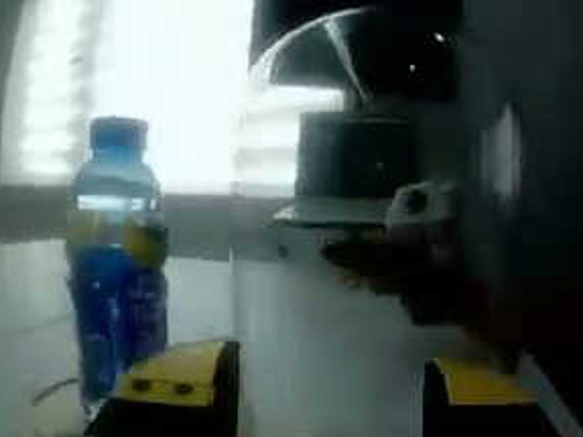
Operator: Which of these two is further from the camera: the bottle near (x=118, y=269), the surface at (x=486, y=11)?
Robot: Checking the bottle near (x=118, y=269) against the surface at (x=486, y=11), the farther from the camera turns out to be the surface at (x=486, y=11).
